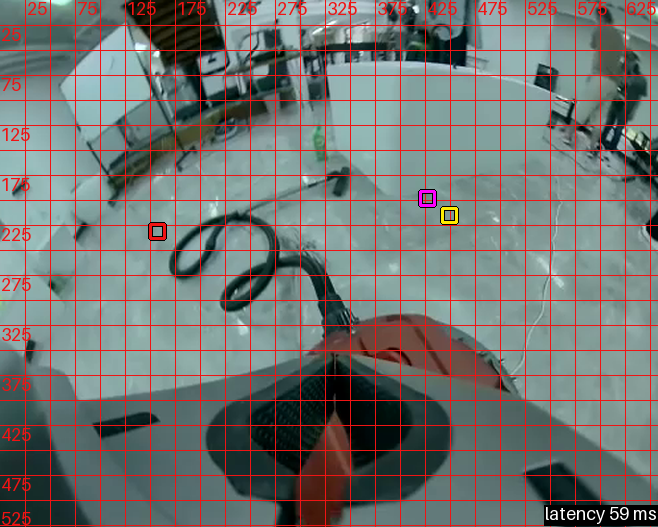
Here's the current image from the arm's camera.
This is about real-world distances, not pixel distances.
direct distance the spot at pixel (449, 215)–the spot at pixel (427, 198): 150 mm.
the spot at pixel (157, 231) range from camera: 1142 mm.
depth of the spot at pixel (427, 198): 918 mm.
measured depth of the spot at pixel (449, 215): 831 mm.
